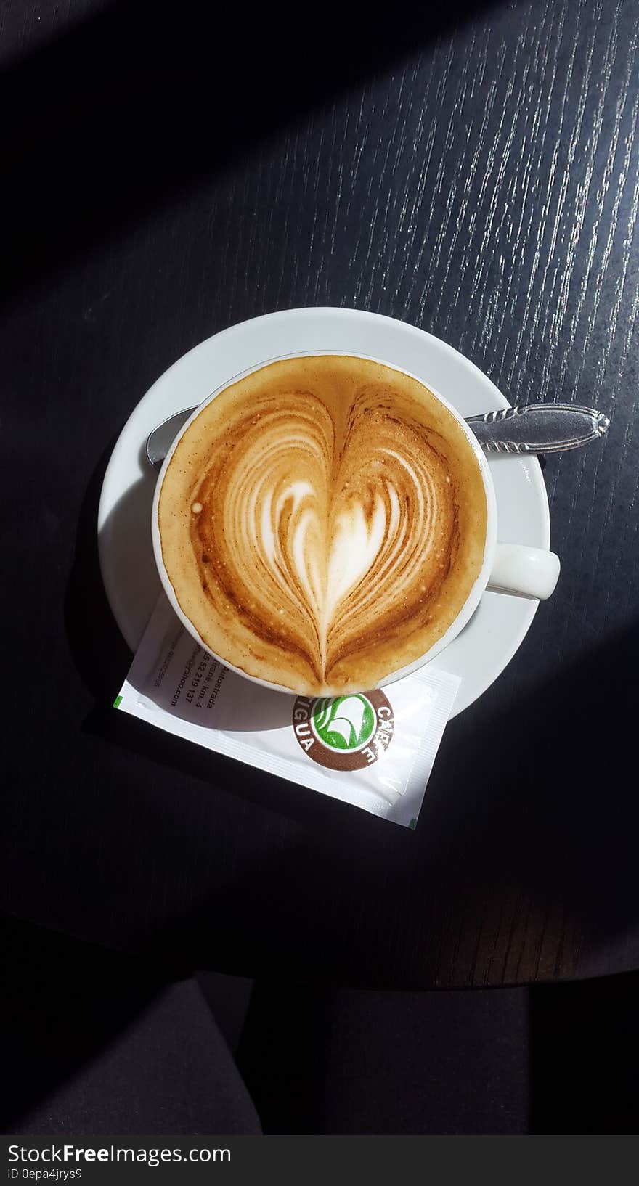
Is the white saucer more than 8 centimetres wide, edge to edge? Yep.
The sugar packet or the metal spoon: which one's larger? The metal spoon.
gripper aperture needed for the white coffee cup (cm)? Write numbers in words. Nine centimetres.
I want to know how far the sugar packet is from the camera. Use cm. Write numbers in words. Thirty-two centimetres.
